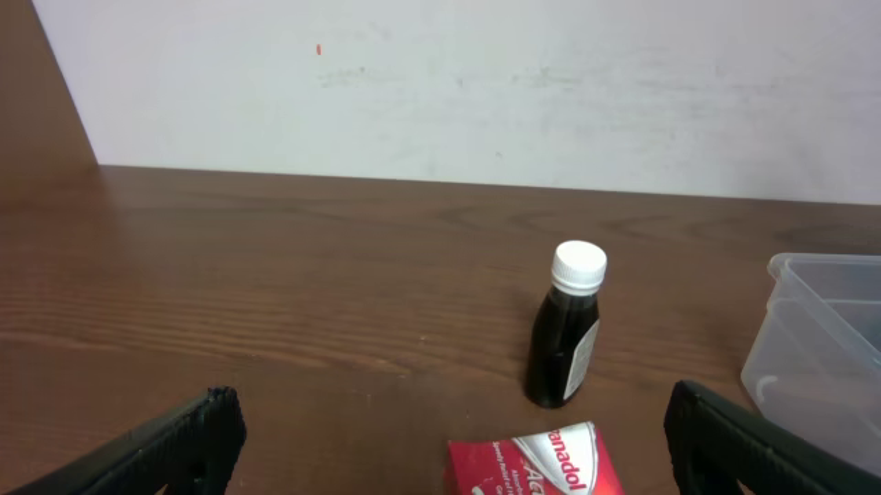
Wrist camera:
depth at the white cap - 10.1 in
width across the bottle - 1.5 in
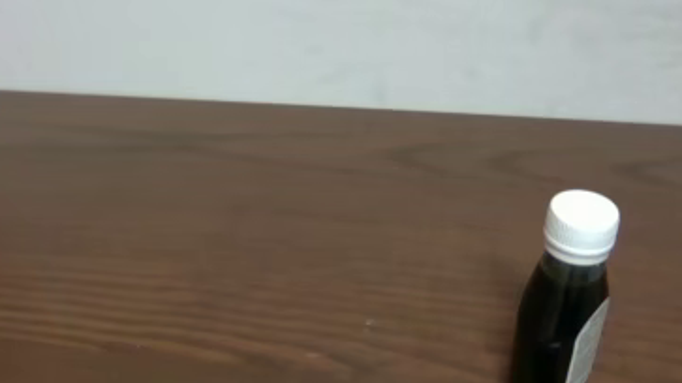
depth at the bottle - 10.5 in
